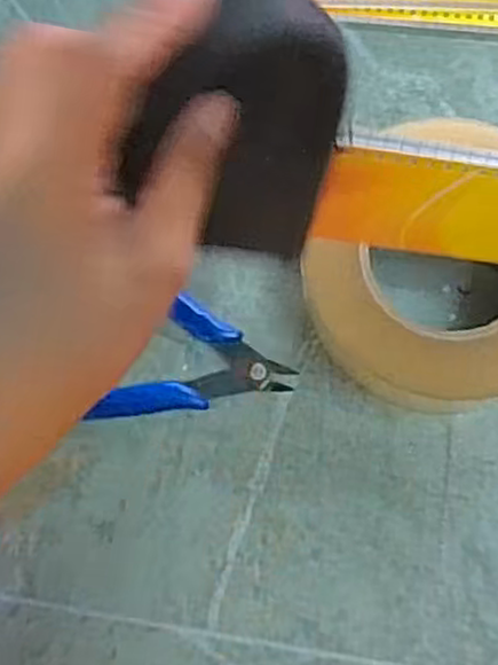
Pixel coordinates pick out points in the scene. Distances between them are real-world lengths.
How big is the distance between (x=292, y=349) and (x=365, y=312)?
51mm

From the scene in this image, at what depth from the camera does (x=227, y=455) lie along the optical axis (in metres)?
0.402

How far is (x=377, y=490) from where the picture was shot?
39.1 cm

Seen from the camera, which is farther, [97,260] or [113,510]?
[113,510]

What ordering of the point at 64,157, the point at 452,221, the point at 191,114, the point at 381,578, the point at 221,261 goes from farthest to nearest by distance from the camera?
the point at 221,261
the point at 381,578
the point at 452,221
the point at 191,114
the point at 64,157

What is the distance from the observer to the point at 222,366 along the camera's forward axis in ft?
1.332

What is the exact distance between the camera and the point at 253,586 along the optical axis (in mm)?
390

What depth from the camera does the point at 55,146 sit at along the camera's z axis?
212 millimetres

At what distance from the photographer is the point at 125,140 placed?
21.4cm

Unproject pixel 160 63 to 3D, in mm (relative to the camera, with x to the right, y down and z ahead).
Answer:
(-24, -71, 210)

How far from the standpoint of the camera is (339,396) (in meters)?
0.400

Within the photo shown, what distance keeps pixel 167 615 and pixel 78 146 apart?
24.7 cm

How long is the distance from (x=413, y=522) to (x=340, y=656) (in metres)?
0.063

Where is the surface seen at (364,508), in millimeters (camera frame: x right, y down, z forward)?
(54, 78, 391)

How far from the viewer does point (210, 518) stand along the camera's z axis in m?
0.397

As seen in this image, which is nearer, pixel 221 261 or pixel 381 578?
pixel 381 578

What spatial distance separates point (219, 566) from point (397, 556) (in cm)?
8.0

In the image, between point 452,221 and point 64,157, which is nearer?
point 64,157

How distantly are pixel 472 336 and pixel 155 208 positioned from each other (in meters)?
0.179

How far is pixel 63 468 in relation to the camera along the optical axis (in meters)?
0.405

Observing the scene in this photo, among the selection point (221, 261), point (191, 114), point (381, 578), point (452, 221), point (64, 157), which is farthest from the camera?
point (221, 261)

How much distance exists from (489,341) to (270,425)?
11.2 centimetres

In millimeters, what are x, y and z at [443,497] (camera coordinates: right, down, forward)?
(90, 73, 388)
